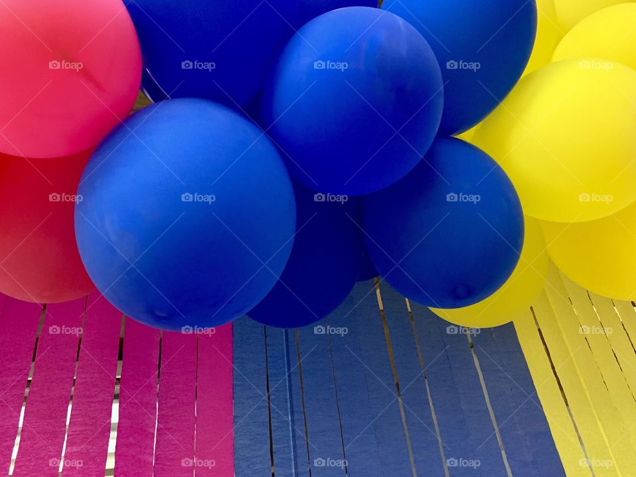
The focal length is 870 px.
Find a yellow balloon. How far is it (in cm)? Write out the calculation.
Pixel: (510, 290)
Endpoints: (469, 327), (544, 242)
Size in the image = √((544 − 469)² + (327 − 242)²) = 113 px
Real size ≈ 15.7 cm
Depth = focal length × real size / size in the image = 870 × 15.7 / 113 = 120.9 cm
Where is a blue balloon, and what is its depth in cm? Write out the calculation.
Pixel: (184, 216)
Endpoints: (168, 329), (202, 101)
Size in the image = √((202 − 168)² + (329 − 101)²) = 231 px
Real size ≈ 23.1 cm
Depth = focal length × real size / size in the image = 870 × 23.1 / 231 = 87.0 cm
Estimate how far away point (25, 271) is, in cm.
99.7
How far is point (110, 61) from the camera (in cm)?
86.4
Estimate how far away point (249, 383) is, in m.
1.285
